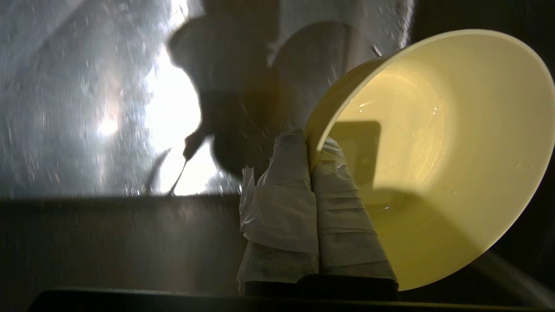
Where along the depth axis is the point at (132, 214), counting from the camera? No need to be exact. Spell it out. twenty-nine centimetres
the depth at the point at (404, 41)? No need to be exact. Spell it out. thirty-one centimetres
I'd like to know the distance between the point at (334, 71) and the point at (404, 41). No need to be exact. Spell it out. nine centimetres
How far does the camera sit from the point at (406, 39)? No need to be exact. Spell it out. thirty-one centimetres
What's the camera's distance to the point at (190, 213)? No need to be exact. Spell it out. thirty centimetres
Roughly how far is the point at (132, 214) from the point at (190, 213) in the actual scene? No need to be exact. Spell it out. six centimetres
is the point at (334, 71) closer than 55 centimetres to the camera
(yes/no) yes
